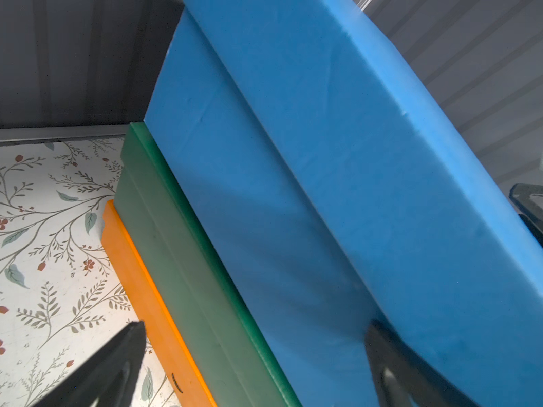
### How far does the surface at (521, 280) sit from the blue box at (315, 176)?
2.6 in

### which is nearer, the surface at (181, 298) or the surface at (87, 276)
the surface at (181, 298)

### Give me the depth of the surface at (13, 120).
12.2 in

